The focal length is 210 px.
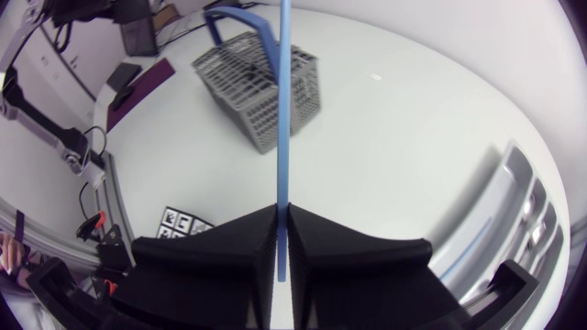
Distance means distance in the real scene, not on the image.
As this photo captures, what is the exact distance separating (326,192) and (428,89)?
0.337m

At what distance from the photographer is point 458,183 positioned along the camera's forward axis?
0.256m

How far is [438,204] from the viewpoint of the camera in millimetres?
250

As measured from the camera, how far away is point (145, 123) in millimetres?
502

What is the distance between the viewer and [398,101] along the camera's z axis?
0.367 m

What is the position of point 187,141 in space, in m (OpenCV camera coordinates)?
(-0.211, -0.028, 0.418)

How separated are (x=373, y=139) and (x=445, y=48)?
1.450 feet

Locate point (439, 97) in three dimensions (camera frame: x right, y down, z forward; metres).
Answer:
(0.339, -0.125, 0.353)

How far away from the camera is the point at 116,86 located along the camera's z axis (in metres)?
0.739

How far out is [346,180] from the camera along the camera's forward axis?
1.008 ft

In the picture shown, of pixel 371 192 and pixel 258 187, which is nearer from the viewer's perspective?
pixel 371 192

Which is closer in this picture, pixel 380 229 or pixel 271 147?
pixel 380 229

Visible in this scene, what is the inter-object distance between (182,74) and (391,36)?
2.232 feet

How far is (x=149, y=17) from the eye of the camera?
0.637m

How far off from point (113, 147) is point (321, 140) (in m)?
0.618

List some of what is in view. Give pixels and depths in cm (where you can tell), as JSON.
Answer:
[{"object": "basket", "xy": [261, 87], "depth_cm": 27.6}, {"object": "stick", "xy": [282, 119]}]

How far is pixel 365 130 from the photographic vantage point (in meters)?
0.347

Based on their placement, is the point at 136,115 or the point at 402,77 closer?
the point at 402,77
